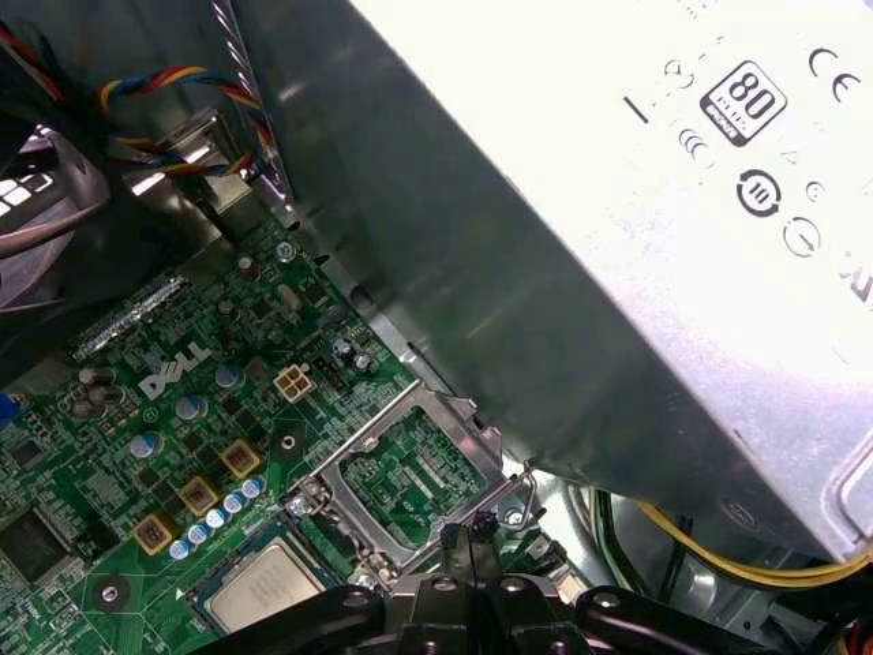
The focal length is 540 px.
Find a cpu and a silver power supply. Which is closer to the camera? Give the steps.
Cpu: pixel (265, 587), depth ≈ 18.0 cm
Silver power supply: pixel (654, 232), depth ≈ 6.9 cm
Compare the depths: 6.9 < 18.0
Answer: silver power supply
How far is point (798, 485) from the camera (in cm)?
6.7
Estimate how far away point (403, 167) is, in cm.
9.3
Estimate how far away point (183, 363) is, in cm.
19.4
